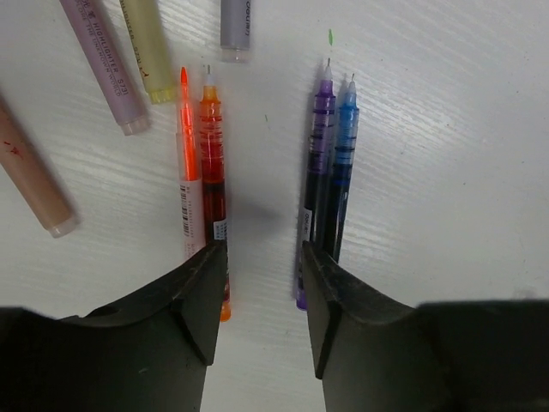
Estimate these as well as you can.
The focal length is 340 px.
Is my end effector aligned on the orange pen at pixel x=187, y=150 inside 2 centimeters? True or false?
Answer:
False.
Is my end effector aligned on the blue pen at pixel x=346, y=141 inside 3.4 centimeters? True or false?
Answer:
False.
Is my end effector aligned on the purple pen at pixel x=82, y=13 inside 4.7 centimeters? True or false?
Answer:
False.
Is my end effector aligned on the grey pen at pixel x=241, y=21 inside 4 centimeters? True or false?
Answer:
False.
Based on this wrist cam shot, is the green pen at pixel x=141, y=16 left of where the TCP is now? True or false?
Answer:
True.
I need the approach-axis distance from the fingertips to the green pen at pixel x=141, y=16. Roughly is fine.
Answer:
5 centimeters.
